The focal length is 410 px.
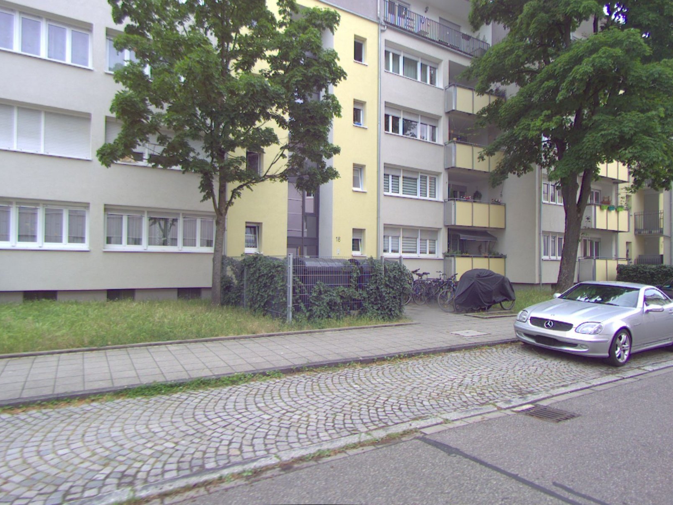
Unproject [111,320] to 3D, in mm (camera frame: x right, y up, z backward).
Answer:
(-4113, -1198, -7377)

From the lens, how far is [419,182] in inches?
868

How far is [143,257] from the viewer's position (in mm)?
13578

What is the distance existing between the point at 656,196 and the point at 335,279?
29.0 meters

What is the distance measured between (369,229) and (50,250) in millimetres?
12121

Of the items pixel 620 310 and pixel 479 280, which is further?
pixel 479 280

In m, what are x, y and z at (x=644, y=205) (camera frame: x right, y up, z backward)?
(20.65, 3.05, -28.84)

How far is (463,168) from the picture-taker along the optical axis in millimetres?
22058

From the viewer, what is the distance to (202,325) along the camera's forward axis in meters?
7.60

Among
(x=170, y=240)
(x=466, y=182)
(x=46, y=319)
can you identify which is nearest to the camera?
(x=46, y=319)

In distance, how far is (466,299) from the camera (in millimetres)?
12056

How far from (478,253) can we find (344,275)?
16.1m

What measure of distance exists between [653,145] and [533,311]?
863 centimetres

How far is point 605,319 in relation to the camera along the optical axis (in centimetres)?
710

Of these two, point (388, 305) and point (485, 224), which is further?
point (485, 224)

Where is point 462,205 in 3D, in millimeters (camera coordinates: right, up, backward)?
(6322, 2249, -21223)

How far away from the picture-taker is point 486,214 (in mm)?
21916

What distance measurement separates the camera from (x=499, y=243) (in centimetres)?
2261

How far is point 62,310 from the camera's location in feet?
26.7

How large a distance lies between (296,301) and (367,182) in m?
10.9

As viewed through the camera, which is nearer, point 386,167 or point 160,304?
point 160,304

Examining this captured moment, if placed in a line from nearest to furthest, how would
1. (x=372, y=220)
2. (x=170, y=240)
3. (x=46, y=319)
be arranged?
(x=46, y=319) < (x=170, y=240) < (x=372, y=220)

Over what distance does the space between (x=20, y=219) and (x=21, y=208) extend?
34 cm
